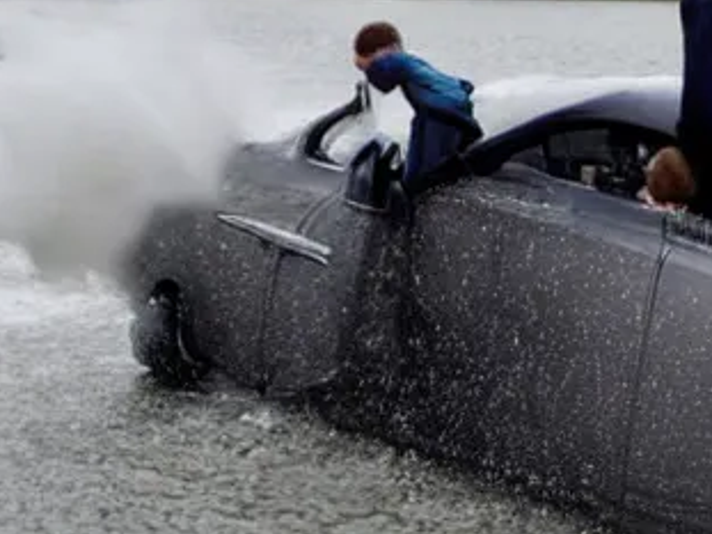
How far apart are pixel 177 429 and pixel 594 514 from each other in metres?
2.31

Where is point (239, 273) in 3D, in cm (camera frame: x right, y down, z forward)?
(-49, 3, 811)

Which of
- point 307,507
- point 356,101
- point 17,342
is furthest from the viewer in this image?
point 17,342

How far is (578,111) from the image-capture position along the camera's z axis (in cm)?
664

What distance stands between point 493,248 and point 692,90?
1005 mm

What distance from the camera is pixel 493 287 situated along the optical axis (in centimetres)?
660

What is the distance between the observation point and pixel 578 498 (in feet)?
20.5

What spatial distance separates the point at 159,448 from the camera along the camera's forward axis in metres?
7.70

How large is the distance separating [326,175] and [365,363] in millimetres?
888

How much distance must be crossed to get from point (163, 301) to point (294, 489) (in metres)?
1.81

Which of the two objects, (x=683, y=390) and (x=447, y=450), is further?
(x=447, y=450)

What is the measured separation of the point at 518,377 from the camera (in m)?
6.47

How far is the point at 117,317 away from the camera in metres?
10.7

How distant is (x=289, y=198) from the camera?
788 cm

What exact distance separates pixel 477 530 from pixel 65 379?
10.0 ft

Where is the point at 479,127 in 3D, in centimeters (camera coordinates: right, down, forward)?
(46, -52, 713)

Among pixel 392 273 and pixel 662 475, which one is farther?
pixel 392 273

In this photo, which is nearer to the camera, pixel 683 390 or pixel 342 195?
pixel 683 390

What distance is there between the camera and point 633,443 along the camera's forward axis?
5.92 metres

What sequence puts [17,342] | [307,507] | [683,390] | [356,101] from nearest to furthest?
[683,390] → [307,507] → [356,101] → [17,342]

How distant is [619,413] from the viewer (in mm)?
5970

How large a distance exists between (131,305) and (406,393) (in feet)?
7.29

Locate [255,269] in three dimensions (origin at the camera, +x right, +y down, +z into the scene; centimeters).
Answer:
(-42, 1, 799)
